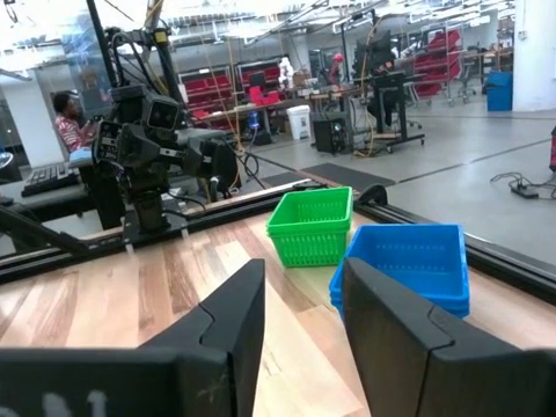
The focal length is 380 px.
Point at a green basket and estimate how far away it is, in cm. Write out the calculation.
Location: (308, 225)
Edges: (266, 227), (350, 227)
Size in pixels = 350 - 266 = 84 px
Real size ≈ 11.1 cm
Distance from the camera = focal length · real size / size in pixels = 380 · 11.1 / 84 = 50.2 cm
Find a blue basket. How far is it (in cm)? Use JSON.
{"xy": [415, 253], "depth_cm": 44.1}
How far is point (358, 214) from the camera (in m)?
0.692
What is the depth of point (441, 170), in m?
3.541
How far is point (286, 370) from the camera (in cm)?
34.9
